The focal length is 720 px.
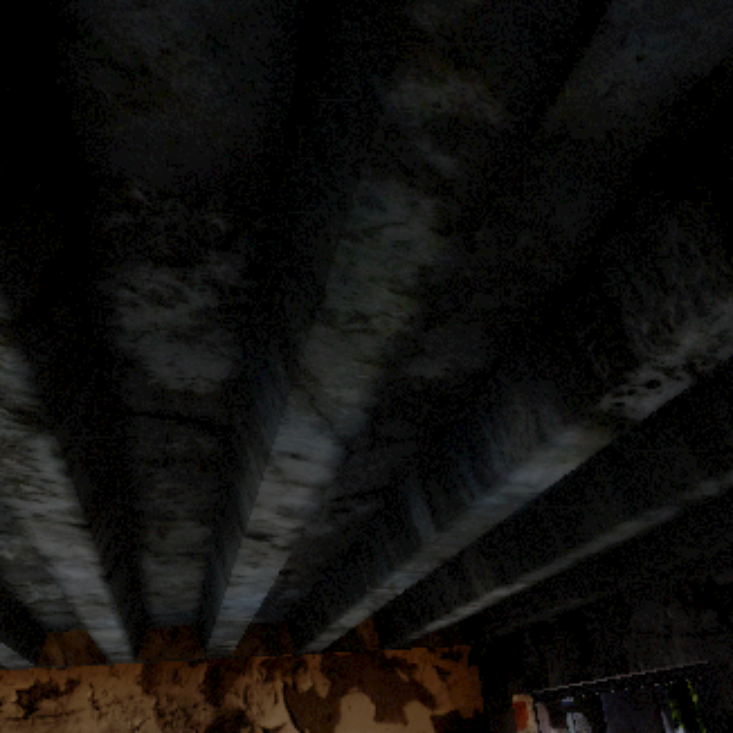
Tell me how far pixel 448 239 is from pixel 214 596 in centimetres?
237

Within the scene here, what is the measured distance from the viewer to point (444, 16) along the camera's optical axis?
564 mm

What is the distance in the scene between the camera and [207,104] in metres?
0.82

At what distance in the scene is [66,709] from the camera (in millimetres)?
3889

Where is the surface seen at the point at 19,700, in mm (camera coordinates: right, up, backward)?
(-1892, -1815, -3856)

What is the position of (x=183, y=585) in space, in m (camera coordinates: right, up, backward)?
(-0.80, -0.96, -3.11)

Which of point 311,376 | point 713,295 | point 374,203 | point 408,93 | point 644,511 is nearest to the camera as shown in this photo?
point 408,93

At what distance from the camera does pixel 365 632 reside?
4.32 meters

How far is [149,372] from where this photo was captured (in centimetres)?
138

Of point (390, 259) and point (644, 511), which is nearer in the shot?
point (390, 259)

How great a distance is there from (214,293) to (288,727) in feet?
12.1

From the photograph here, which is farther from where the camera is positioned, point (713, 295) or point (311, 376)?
point (311, 376)

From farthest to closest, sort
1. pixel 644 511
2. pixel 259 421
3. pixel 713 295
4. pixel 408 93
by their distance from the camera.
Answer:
1. pixel 644 511
2. pixel 259 421
3. pixel 713 295
4. pixel 408 93

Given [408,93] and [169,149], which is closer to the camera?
[408,93]

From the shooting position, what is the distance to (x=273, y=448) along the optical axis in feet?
4.38

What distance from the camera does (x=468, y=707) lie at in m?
4.40

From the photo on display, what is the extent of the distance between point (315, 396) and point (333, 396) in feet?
0.10

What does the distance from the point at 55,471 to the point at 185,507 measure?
823 millimetres

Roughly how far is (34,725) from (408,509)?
9.75 feet

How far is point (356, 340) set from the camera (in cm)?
100

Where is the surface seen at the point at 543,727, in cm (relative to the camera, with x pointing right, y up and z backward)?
(97, -199, -399)

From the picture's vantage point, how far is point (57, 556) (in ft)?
6.20

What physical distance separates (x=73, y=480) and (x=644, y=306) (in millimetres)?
1090
